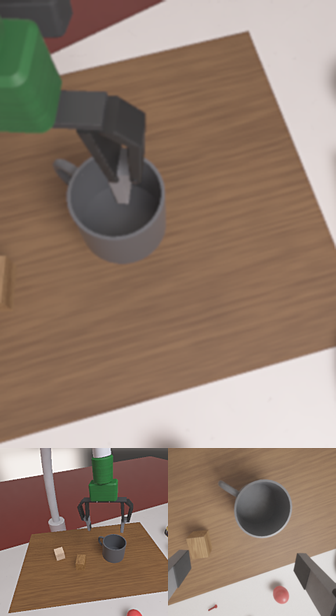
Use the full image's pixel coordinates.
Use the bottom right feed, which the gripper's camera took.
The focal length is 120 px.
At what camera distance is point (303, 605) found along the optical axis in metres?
0.382

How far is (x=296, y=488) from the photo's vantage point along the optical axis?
0.248 metres

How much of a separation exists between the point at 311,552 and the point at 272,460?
0.788ft

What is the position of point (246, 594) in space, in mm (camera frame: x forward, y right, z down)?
(337, -15, 175)

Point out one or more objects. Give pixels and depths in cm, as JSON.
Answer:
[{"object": "mug", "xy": [261, 507], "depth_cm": 24.9}, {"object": "bolt", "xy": [213, 607], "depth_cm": 33.1}, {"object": "block", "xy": [199, 544], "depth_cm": 22.4}, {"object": "ball", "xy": [280, 594], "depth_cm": 30.4}]

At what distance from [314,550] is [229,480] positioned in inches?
10.58

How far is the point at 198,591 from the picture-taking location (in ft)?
1.027

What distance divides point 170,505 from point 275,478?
21.9 cm

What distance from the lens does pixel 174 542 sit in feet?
0.844

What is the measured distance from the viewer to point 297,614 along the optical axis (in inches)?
15.45

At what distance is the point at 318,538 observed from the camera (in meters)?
0.299

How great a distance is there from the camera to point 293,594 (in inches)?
14.11

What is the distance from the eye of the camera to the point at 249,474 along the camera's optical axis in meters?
0.227

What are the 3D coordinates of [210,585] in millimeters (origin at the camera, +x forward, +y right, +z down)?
(310, -110, 140)
